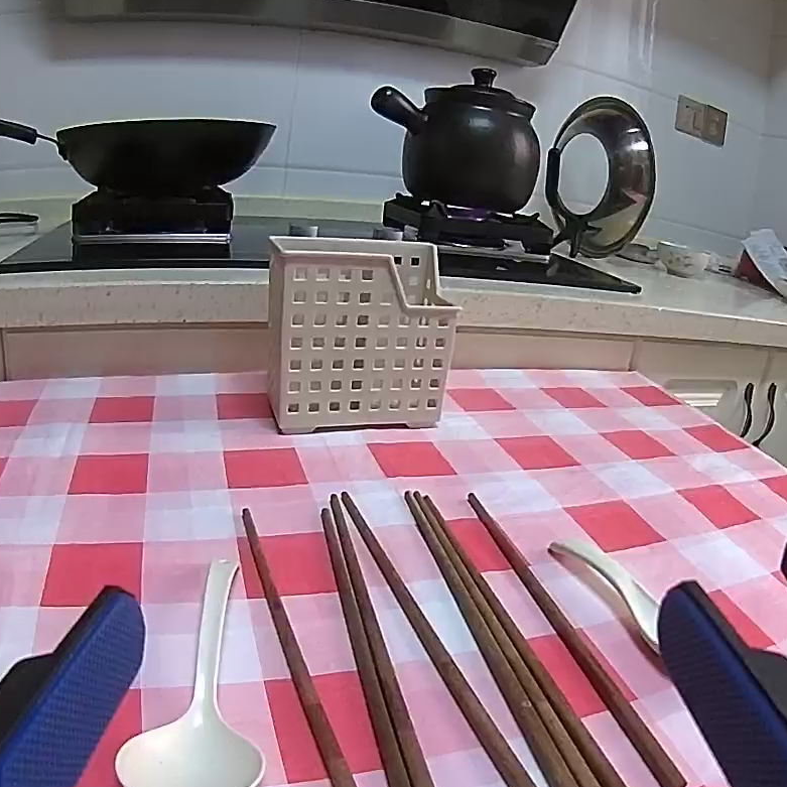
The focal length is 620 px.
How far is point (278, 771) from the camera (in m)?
0.216
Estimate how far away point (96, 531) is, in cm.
34.2
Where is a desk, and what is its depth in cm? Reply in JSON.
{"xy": [2, 481], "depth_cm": 37.2}
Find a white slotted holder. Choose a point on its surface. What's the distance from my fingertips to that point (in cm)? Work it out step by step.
Where the fingertips would meet: at (400, 580), depth ≈ 13.1 cm
White slotted holder: at (352, 338), depth ≈ 48.1 cm
Forward = object depth − fingertip depth = 48.1 − 13.1 = 35.0 cm
Right of the fingertips ≈ -3.8 cm
Down from the fingertips ≈ -9.7 cm
Straight-line distance = √(forward² + right² + down²) = √(35.0² + (-3.8)² + (-9.7)²) = 36.5 cm
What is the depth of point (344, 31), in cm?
100.2
